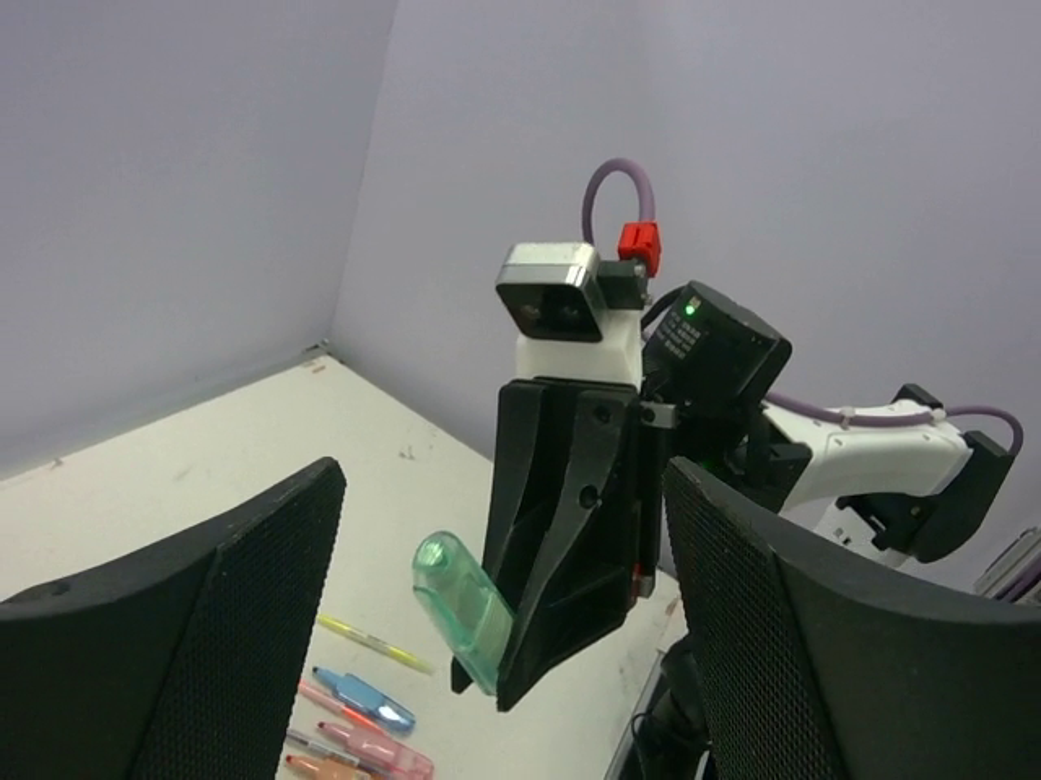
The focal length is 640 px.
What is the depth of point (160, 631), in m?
0.074
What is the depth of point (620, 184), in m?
0.814
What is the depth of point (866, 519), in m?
0.530
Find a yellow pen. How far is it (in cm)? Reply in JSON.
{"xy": [337, 626], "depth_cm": 67.3}
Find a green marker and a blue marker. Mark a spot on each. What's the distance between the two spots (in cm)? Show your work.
Green marker: pixel (472, 616), depth ≈ 20.0 cm
Blue marker: pixel (348, 689), depth ≈ 61.4 cm
Difference in the image plane ≈ 26.9 cm
Depth difference = 61.4 − 20.0 = 41.4 cm
Total distance = √(difference in the image plane² + depth difference²) = √(26.9² + 41.4²) = 49.4 cm
